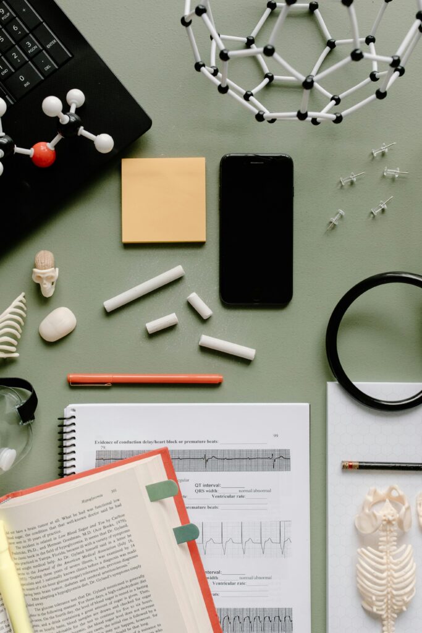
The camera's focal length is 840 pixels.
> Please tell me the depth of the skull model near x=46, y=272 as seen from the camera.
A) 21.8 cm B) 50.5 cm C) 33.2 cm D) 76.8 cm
D)
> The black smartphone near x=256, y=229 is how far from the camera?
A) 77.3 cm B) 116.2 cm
A)
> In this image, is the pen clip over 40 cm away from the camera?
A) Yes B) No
A)
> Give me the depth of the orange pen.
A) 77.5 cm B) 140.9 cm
A)
